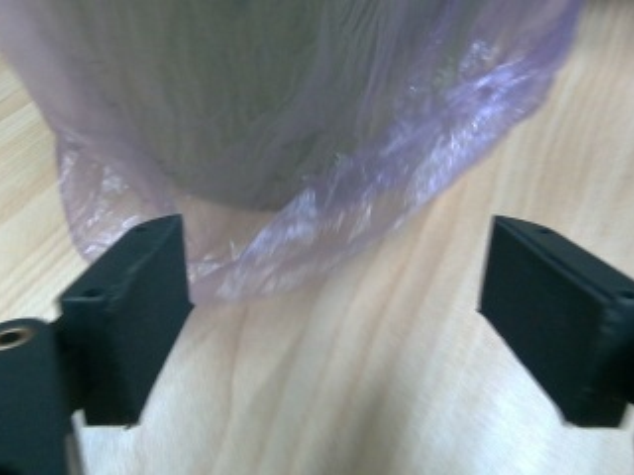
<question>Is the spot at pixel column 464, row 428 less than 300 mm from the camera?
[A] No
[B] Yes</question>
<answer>B</answer>
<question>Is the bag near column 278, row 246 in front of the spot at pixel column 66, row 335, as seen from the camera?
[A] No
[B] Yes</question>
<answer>A</answer>
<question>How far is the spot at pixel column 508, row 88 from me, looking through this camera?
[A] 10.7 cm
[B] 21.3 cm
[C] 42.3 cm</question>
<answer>B</answer>
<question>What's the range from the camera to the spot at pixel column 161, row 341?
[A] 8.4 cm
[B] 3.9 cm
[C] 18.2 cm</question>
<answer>A</answer>
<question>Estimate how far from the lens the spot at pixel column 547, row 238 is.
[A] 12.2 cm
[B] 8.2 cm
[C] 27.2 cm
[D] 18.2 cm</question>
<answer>B</answer>
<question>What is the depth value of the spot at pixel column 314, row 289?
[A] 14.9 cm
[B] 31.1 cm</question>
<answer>A</answer>
